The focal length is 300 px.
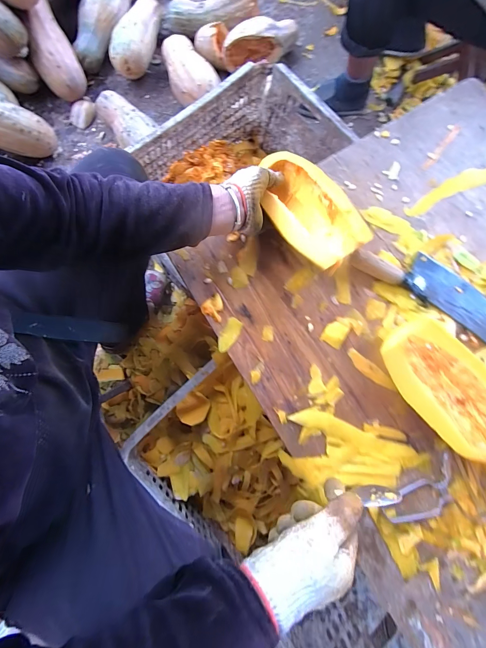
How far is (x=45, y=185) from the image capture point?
0.276 m

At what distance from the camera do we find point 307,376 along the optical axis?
479 millimetres

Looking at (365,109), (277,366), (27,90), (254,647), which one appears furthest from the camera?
(365,109)

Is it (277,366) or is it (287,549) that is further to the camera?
(277,366)

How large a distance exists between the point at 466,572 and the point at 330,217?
0.521 m

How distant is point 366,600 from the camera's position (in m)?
0.659

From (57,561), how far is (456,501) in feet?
1.728

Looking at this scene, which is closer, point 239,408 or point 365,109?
point 239,408

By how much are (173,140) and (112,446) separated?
62.6cm

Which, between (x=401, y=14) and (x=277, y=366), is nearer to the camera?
(x=277, y=366)

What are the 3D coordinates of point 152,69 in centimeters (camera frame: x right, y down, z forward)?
(-30.4, -85.0, 85.0)

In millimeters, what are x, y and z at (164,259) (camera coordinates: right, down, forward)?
(-159, -133, 564)

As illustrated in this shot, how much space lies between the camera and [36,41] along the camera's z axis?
64.6 centimetres

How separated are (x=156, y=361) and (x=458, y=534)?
24.16 inches

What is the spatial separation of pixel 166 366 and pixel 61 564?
0.406 m

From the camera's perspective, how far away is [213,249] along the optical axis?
0.485 m

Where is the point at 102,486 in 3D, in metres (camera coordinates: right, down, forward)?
(-0.188, 0.203, 0.418)

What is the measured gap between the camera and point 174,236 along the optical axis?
1.208 ft

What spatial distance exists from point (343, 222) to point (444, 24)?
69.5 centimetres

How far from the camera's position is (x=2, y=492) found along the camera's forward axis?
24.9 cm

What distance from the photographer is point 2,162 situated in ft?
0.833

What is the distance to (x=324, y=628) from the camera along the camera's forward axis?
67.4 centimetres

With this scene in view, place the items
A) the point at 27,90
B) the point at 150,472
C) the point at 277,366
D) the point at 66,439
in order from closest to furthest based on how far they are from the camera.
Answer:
the point at 66,439 < the point at 277,366 < the point at 150,472 < the point at 27,90
